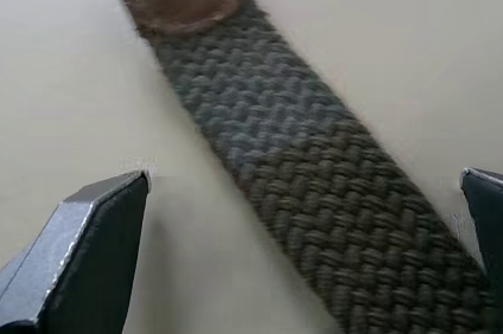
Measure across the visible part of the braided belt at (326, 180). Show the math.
True size ≈ 3.0 cm
Endpoints: (266, 226), (377, 143)
Size in pixels = √((377 - 266)² + (226 - 143)²) = 139 px
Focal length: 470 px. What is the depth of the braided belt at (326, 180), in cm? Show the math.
Depth = focal length × true size / size in pixels = 470 × 3.0 / 139 = 10.1 cm
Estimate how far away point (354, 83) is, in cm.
12.4
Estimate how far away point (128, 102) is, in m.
0.127
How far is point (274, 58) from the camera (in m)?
0.109
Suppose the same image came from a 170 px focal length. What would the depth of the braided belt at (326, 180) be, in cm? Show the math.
Depth = focal length × true size / size in pixels = 170 × 3.0 / 139 = 3.7 cm
